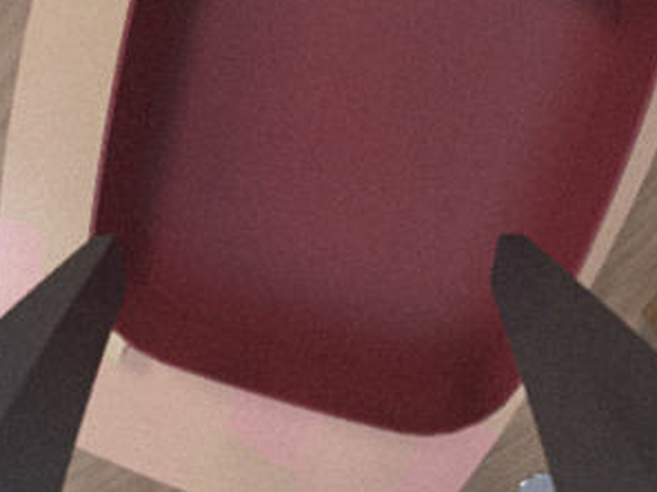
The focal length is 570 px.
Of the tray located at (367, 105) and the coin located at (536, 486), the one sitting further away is the coin.
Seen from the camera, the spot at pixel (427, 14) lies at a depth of 18.7 centimetres.
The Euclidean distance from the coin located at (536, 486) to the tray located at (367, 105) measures 21.9 centimetres.
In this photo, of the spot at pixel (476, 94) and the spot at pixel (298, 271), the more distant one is the spot at pixel (298, 271).
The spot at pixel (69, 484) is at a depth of 30.7 centimetres.
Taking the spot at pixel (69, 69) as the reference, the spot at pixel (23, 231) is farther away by 3.1 centimetres.
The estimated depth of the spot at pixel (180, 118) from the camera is 20.9 centimetres.
